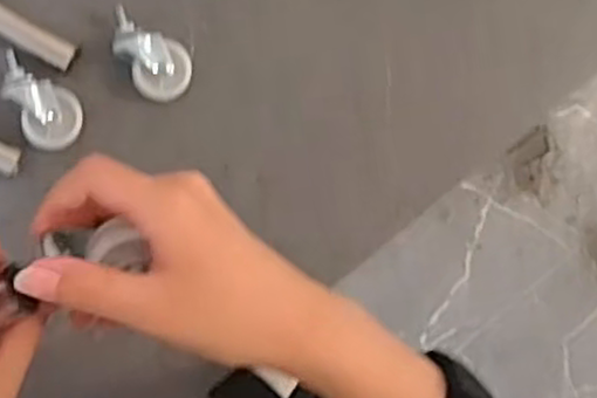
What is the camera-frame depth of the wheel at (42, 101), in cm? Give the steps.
Edge pixels: (1, 85), (79, 138)
Real span across the line of sight ≈ 6.2 cm
Span in the image = √((79 - 1)² + (138 - 85)²) = 94 px
Focal length ≈ 850 px
Distance = focal length · real span / span in the image = 850 · 6.2 / 94 = 56.1 cm
